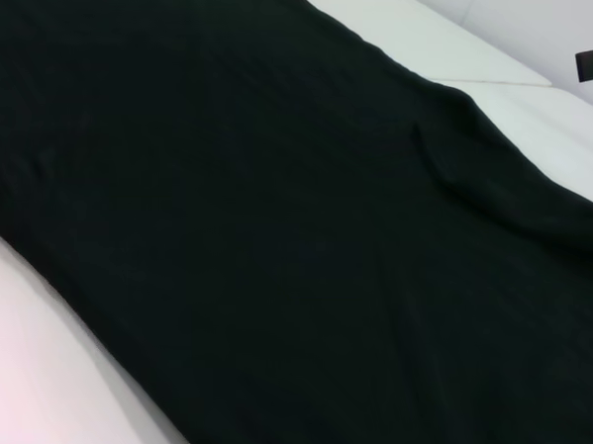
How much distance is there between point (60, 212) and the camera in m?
0.271

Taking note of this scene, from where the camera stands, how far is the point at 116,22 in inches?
19.19

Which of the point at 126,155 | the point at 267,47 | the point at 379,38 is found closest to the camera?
the point at 126,155

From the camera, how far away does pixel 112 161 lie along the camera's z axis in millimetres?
321

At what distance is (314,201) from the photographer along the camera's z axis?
36.8cm

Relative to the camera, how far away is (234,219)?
319 millimetres

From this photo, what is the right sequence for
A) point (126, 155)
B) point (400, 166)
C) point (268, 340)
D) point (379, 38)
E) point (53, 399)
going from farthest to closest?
point (379, 38), point (400, 166), point (126, 155), point (268, 340), point (53, 399)

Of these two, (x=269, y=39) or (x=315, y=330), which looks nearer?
(x=315, y=330)

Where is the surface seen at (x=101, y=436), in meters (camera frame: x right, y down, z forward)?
(-0.062, 0.069, 0.193)

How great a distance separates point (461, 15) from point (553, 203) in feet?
2.193

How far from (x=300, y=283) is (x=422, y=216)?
14.3 centimetres

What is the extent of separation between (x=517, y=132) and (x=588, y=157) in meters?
0.089

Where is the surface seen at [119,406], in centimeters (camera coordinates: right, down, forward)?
(-6.0, 6.3, 20.5)

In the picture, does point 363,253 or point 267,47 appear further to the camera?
point 267,47

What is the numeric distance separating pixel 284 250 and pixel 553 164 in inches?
15.90

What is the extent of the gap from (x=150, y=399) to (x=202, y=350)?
0.096 ft

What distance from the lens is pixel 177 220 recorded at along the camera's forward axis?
0.299 m

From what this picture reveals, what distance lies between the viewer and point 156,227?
0.288 metres

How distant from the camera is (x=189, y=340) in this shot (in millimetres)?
237

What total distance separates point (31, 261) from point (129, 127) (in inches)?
5.26

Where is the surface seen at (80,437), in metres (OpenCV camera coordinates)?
(-0.068, 0.068, 0.190)

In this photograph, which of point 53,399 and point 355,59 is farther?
point 355,59

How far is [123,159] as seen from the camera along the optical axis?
12.83 inches
